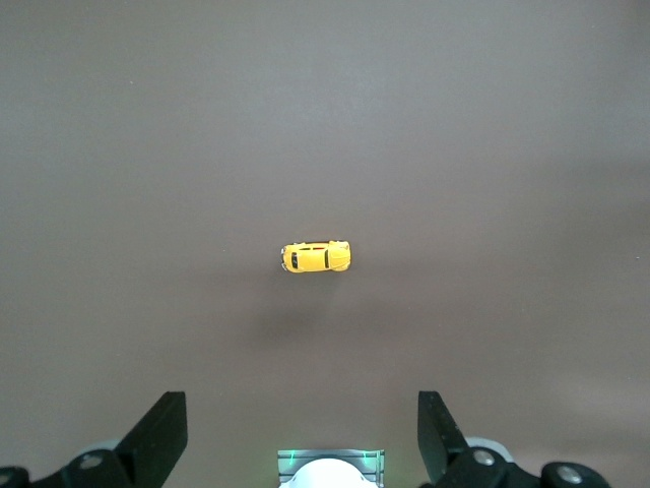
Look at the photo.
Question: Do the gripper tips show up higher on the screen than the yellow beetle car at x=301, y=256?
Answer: No.

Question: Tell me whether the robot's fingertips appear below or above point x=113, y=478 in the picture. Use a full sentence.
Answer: In the picture, the robot's fingertips are above point x=113, y=478.

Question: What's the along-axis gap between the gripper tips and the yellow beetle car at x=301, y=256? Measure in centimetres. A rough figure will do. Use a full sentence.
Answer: Along the gripper's pointing direction, the yellow beetle car at x=301, y=256 lies ahead of the fingertips by 44 centimetres.

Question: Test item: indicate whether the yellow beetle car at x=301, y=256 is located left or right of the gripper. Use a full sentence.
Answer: The side of the gripper that the yellow beetle car at x=301, y=256 is on is the left.

